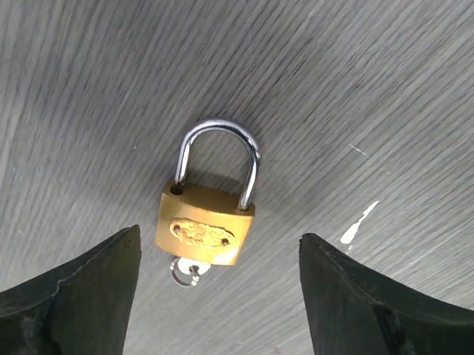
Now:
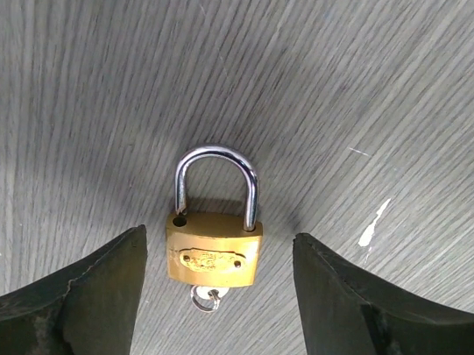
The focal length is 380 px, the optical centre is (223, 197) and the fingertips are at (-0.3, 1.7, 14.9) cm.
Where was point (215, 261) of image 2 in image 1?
[204, 235]
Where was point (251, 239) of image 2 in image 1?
[243, 219]
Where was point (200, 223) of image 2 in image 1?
[196, 195]
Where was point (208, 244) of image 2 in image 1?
[200, 217]
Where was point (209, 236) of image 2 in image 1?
[203, 208]
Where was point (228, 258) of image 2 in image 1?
[217, 233]
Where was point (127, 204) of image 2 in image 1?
[127, 166]
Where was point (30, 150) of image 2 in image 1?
[41, 95]
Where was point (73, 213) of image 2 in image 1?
[70, 167]
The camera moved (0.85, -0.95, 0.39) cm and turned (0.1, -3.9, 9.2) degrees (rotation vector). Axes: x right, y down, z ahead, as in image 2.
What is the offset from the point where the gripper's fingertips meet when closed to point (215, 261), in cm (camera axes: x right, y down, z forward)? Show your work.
Match in image 1: (204, 235)
Lens distortion: small
Without the rotation = (204, 235) rotated by (-0.1, 3.9, -9.2) degrees = (236, 236)
Shift in y = 236 - 261 = -25 px
Pixels from centre = 236 - 197 = 39 px
Depth = (focal length · move down - pixels from centre · move ahead) / shift = (380 · (-0.95) - 39 · 0.39) / (-25) = (-361 - 15.21) / (-25) = -376.21 / (-25) = 15.0 cm
Right of the camera = (x - centre x) · depth / focal length = (215 - 223) · 15.0 / 380 = -0.3 cm
Down from the camera = (y - centre y) · depth / focal length = (261 - 197) · 15.0 / 380 = 2.5 cm
Offset = (right, down, depth) - fingertips = (-0.3, 2.5, 15.0) - (-0.3, 1.7, 14.9) = (0.0, 0.8, 0.1) cm
Between the fingers? yes
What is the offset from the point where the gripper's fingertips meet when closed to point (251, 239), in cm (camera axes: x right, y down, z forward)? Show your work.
Match in image 1: (243, 219)
Lens distortion: small
Without the rotation = (243, 219) rotated by (-0.1, 3.9, -9.2) degrees = (272, 214)
Shift in y = 214 - 239 = -25 px
Pixels from centre = 214 - 197 = 17 px
Depth = (focal length · move down - pixels from centre · move ahead) / shift = (380 · (-0.95) - 17 · 0.39) / (-25) = (-361 - 6.63) / (-25) = -367.63 / (-25) = 14.7 cm
Right of the camera = (x - centre x) · depth / focal length = (251 - 223) · 14.7 / 380 = 1.1 cm
Down from the camera = (y - centre y) · depth / focal length = (239 - 197) · 14.7 / 380 = 1.6 cm
Offset = (right, down, depth) - fingertips = (1.1, 1.6, 14.7) - (-0.3, 1.7, 14.9) = (1.4, -0.1, -0.2) cm
Between the fingers? yes
